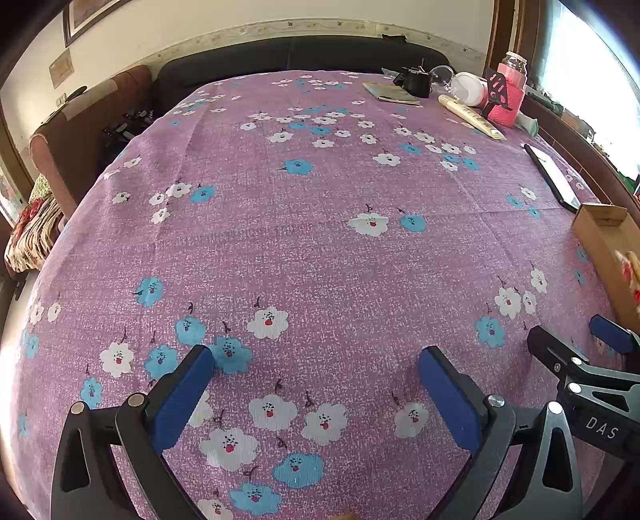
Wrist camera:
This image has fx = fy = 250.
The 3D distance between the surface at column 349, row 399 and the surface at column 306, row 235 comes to 3.9 inches.
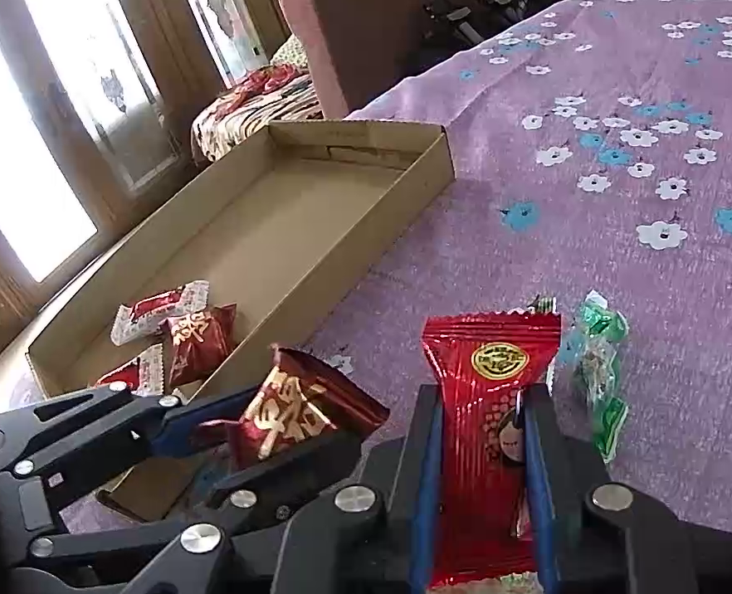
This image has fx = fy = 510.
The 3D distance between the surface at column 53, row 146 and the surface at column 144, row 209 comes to 29.1 inches.
